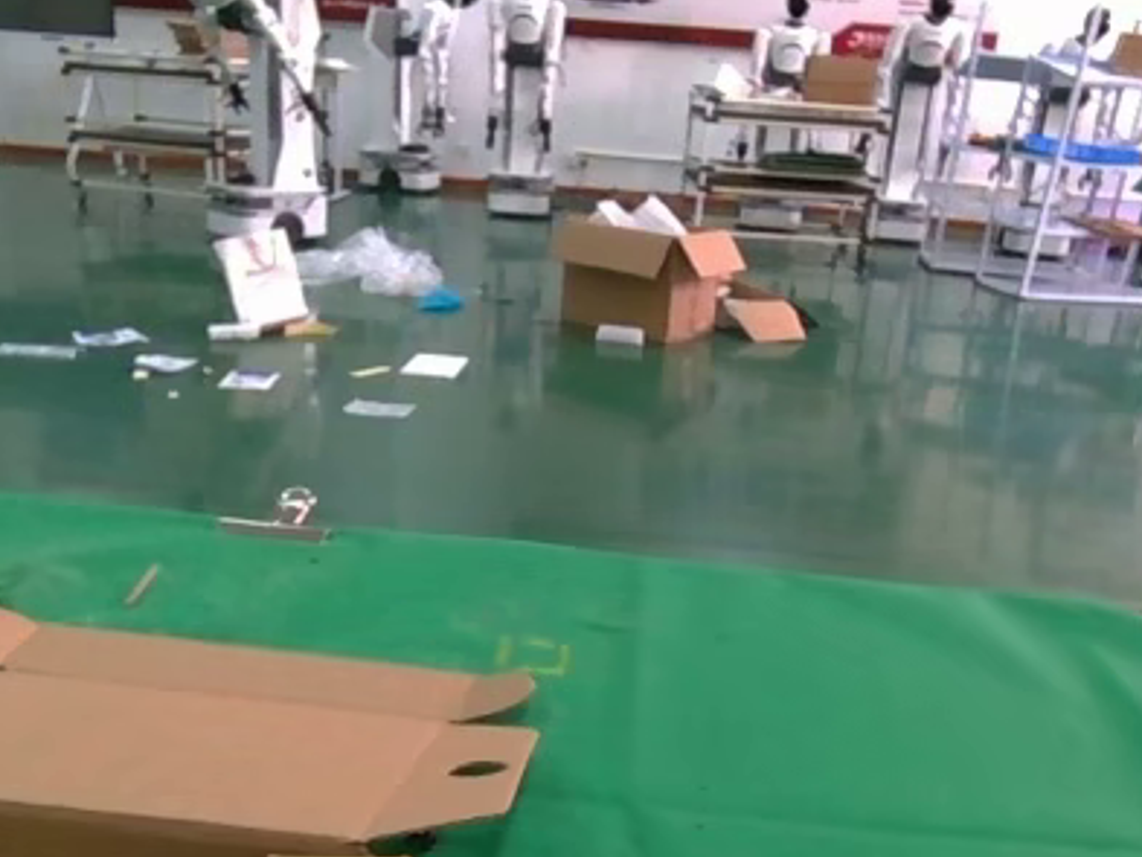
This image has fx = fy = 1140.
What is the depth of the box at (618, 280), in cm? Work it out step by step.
Real span: about 57.5 cm
Edge pixels: (564, 276), (717, 290)
Apparent span = sqrt((717 - 564)^2 + (290 - 276)^2) = 154 px
Distance from the camera = focal length * real span / apparent span = 1140 * 57.5 / 154 = 425.6 cm
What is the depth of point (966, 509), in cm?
308.0
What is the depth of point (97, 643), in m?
0.605
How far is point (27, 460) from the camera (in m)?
2.897
